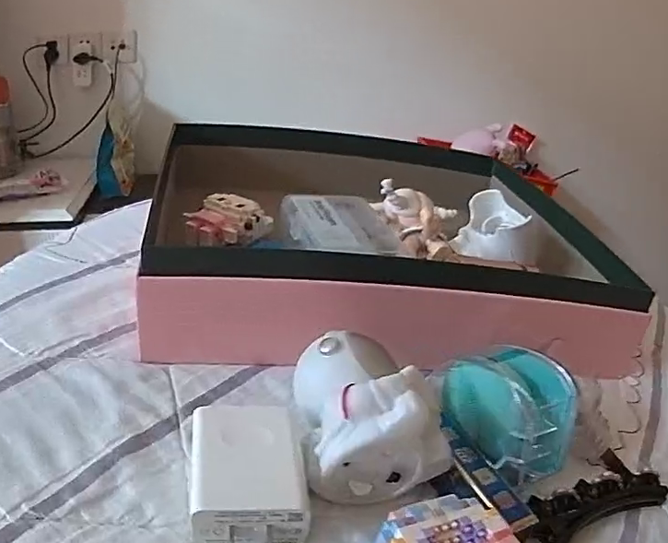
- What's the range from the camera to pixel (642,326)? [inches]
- 11.8 inches, roughly.
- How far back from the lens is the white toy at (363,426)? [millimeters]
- Around 184 millimeters.
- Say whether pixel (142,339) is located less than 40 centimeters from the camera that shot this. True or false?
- True
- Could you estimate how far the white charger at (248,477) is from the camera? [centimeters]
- Looks like 17.3 centimeters.
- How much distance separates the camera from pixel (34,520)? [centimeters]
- The camera is 15.8 centimeters from pixel (34,520).
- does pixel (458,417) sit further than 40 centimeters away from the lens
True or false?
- False
